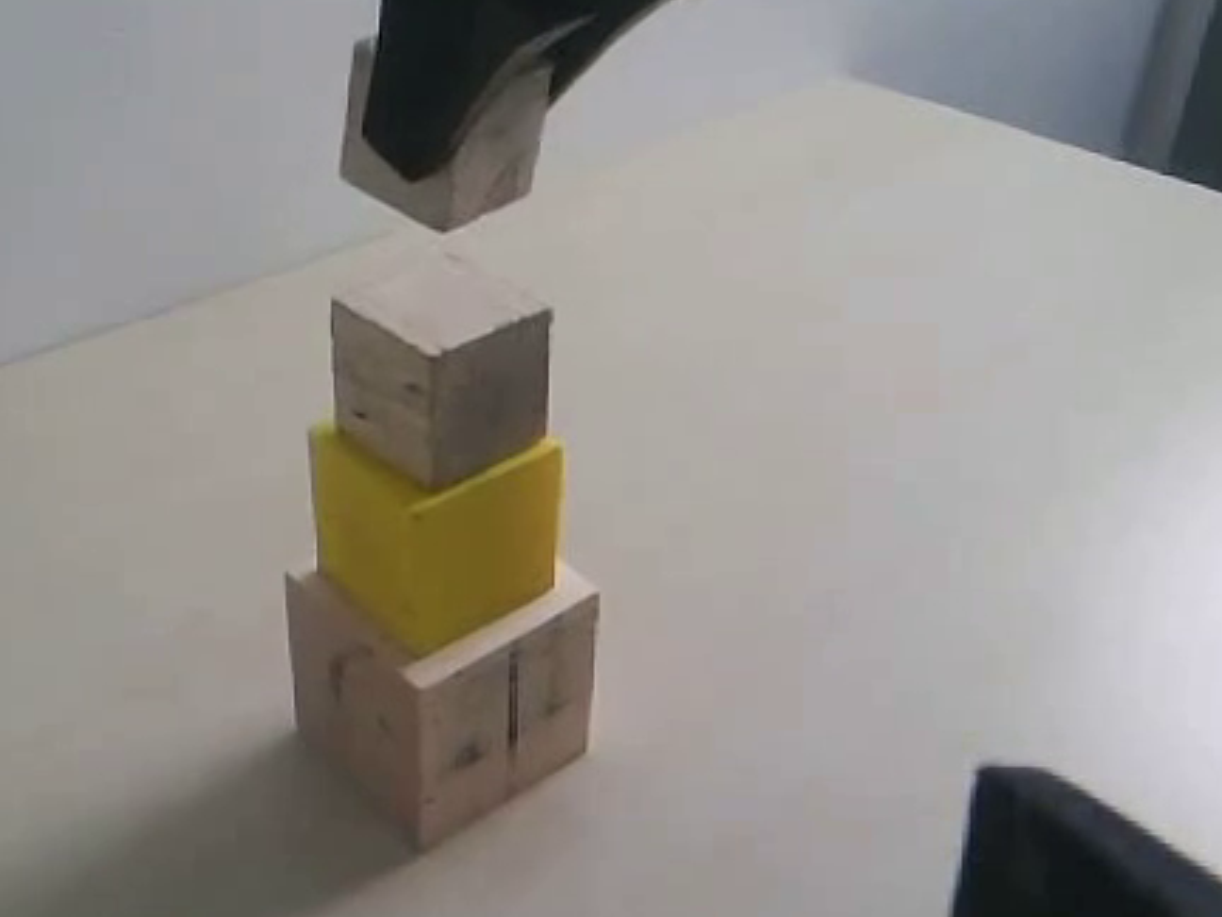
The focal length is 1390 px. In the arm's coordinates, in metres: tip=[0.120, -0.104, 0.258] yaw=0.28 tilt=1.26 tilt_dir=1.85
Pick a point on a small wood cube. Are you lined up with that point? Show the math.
Small wood cube: pixel (445, 734)
Where the gripper would land if lowered vertically: below the picture
Gap right in the picture: about 0.001 m
Gap up in the picture: about 0.237 m
Picture right, in the arm's axes = (cos(yaw), sin(yaw)) = (cos(0.28), sin(0.28)) = (0.961, 0.276)
Picture up, in the arm's axes = (-sin(yaw), cos(yaw)) = (-0.276, 0.961)
Move = gap right * picture right + gap up * picture up = 0.001 * (0.961, 0.276) + 0.237 * (-0.276, 0.961) = (-0.064, 0.228) m
Goal = tip + move = (0.120, -0.104) + (-0.064, 0.228) = (0.056, 0.124) m
Length of the move = sqrt((-0.064)^2 + 0.228^2) = 0.237 m
Lined up (within 0.02 m)? 0.237 >= 0.02, so no
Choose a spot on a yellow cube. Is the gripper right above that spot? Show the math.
Yellow cube: pixel (445, 561)
Where the gripper would land if lowered vertically: below the picture
Gap right in the picture: about 0.000 m
Gap up in the picture: about 0.255 m
Picture right, in the arm's axes = (cos(yaw), sin(yaw)) = (cos(0.28), sin(0.28)) = (0.961, 0.276)
Picture up, in the arm's axes = (-sin(yaw), cos(yaw)) = (-0.276, 0.961)
Move = gap right * picture right + gap up * picture up = 0.000 * (0.961, 0.276) + 0.255 * (-0.276, 0.961) = (-0.070, 0.245) m
Goal = tip + move = (0.120, -0.104) + (-0.070, 0.245) = (0.050, 0.141) m
Length of the move = sqrt((-0.070)^2 + 0.245^2) = 0.255 m
Lined up (within 0.02 m)? 0.255 >= 0.02, so no
